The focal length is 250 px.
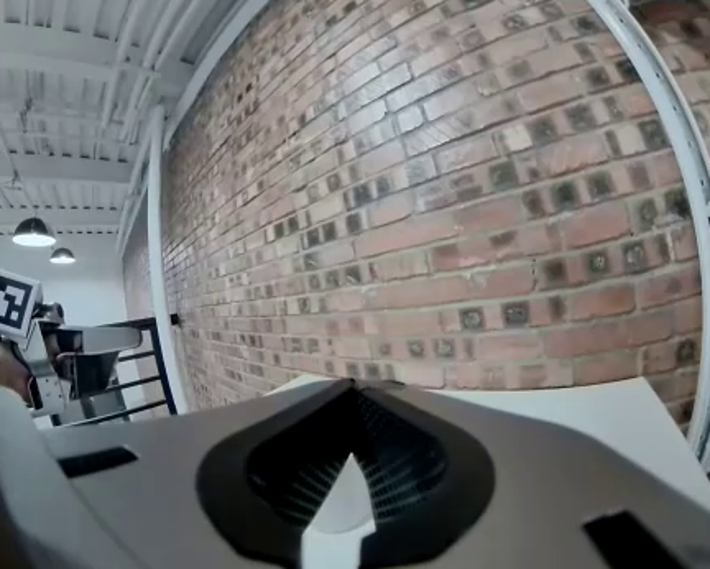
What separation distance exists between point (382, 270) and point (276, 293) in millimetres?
406

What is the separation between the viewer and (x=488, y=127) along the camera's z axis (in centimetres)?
37.3

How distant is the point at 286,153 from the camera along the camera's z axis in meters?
0.70

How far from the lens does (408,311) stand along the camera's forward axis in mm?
529

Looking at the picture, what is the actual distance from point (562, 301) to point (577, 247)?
94 millimetres

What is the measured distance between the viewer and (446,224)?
0.46m

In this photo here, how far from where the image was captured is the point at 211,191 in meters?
1.06

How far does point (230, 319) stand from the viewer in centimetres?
103.6

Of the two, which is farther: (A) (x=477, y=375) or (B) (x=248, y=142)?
(B) (x=248, y=142)

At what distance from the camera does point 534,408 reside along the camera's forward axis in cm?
34.4

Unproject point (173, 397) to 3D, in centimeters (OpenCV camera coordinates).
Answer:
(-119.3, 77.8, 138.4)

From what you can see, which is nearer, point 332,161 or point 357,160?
point 357,160

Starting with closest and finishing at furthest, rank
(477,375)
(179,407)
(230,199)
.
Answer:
1. (477,375)
2. (230,199)
3. (179,407)

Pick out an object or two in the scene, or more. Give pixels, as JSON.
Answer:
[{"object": "tabletop", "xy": [567, 415]}]

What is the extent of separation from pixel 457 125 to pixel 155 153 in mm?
2030

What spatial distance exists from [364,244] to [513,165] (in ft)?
1.16

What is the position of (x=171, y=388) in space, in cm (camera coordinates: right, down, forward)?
(-119.9, 72.0, 138.3)

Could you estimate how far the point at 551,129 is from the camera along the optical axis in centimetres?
31.0
